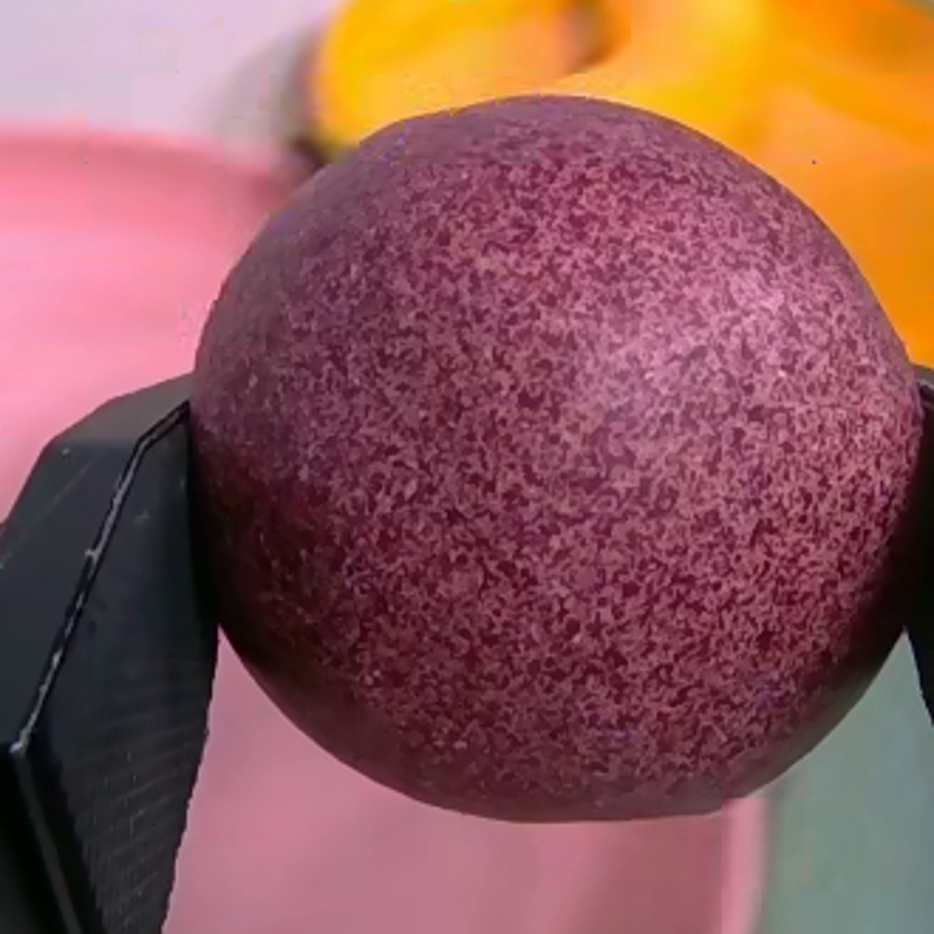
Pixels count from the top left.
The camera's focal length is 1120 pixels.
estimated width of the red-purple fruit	5.5 cm.
